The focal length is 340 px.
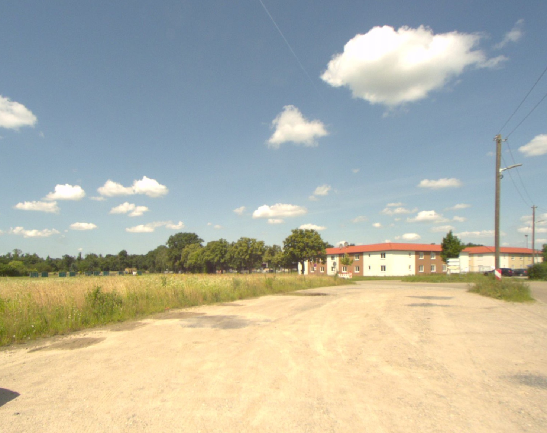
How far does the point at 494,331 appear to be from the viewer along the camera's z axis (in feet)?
29.1

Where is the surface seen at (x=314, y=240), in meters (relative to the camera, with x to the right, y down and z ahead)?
(7.13, 4.70, 63.91)

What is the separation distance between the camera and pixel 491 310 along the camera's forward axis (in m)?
13.1

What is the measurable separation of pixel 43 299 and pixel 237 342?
6.72 m

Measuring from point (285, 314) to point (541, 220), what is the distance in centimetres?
4638

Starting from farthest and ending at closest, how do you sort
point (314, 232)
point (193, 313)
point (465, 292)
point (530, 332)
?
point (314, 232)
point (465, 292)
point (193, 313)
point (530, 332)

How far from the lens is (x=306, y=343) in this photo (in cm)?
751

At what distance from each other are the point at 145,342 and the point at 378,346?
5.27 m

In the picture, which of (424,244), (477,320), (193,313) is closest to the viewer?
(477,320)

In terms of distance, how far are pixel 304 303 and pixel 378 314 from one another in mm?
5021

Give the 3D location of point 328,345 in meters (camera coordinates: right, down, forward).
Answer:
(1.18, 2.83, 7.31)

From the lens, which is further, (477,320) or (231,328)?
(477,320)

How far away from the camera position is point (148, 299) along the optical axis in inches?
514

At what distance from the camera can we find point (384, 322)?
415 inches

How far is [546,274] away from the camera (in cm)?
4467

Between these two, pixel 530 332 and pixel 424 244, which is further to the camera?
pixel 424 244

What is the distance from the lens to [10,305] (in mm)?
8103

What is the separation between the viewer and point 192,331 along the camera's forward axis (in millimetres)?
8835

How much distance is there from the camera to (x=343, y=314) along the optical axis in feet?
40.6

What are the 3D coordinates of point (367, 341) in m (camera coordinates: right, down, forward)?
(2.10, 2.86, 7.67)

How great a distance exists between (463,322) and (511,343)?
302 cm

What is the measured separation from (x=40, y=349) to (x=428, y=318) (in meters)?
11.2

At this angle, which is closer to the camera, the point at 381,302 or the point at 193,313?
the point at 193,313
